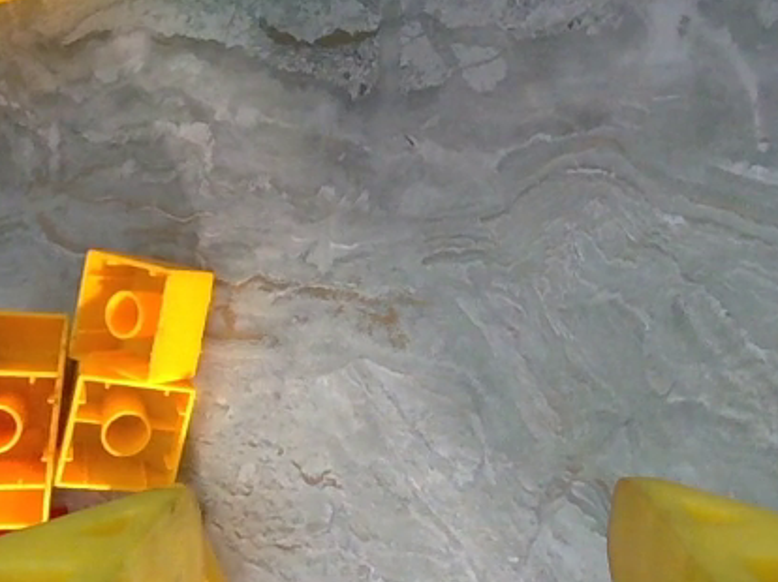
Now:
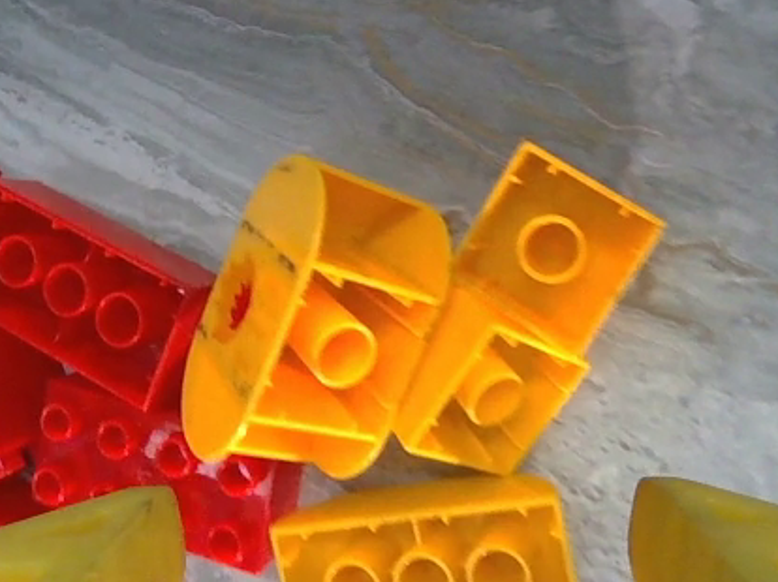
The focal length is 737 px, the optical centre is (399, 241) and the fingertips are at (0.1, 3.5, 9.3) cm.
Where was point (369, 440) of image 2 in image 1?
[38, 488]
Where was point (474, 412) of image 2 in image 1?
[110, 446]
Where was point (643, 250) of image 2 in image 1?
[172, 293]
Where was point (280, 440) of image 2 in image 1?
out of view
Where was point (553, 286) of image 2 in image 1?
[132, 339]
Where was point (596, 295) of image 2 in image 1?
[156, 336]
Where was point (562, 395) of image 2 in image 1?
[183, 418]
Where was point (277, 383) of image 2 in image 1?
out of view
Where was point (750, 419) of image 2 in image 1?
[319, 392]
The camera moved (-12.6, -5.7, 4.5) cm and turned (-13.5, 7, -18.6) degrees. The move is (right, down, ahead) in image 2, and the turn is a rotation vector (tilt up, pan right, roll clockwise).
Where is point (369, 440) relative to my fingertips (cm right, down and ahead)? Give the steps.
Match in image 1: (38, 488)
Lens distortion: small
Without the rotation = (38, 488) rotated by (13.5, -7, 18.6) degrees = (-102, 174)
Parallax in x = -102 − 369 = -471 px
Pixels from centre = -102 − 399 = -501 px
Depth = (focal length × move right − pixels from centre × move ahead) / parallax = (737 × (-12.6) − (-501) × 4.5) / (-471) = (-9286.2 − (-2254.5)) / (-471) = -7031.7 / (-471) = 14.9 cm
Right of the camera = (x − centre x) × depth / focal length = (369 − 399) × 14.9 / 737 = -0.6 cm
Down from the camera = (y − centre y) × depth / focal length = (440 − 241) × 14.9 / 737 = 4.0 cm
Offset = (right, down, depth) − fingertips = (-0.6, 4.0, 14.9) − (0.1, 3.5, 9.3) = (-0.7, 0.5, 5.6) cm
Between the fingers? no
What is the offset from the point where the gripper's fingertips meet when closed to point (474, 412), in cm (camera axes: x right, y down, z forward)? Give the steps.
Match in image 1: (110, 446)
Lens distortion: small
Without the rotation = (110, 446) rotated by (13.5, -7, 18.6) degrees = (-16, 157)
Parallax in x = -16 − 474 = -490 px
Pixels from centre = -16 − 399 = -415 px
Depth = (focal length × move right − pixels from centre × move ahead) / parallax = (737 × (-12.6) − (-415) × 4.5) / (-490) = (-9286.2 − (-1867.5)) / (-490) = -7418.7 / (-490) = 15.1 cm
Right of the camera = (x − centre x) × depth / focal length = (474 − 399) × 15.1 / 737 = 1.5 cm
Down from the camera = (y − centre y) × depth / focal length = (412 − 241) × 15.1 / 737 = 3.5 cm
Offset = (right, down, depth) − fingertips = (1.5, 3.5, 15.1) − (0.1, 3.5, 9.3) = (1.4, 0.0, 5.8) cm
Between the fingers? no
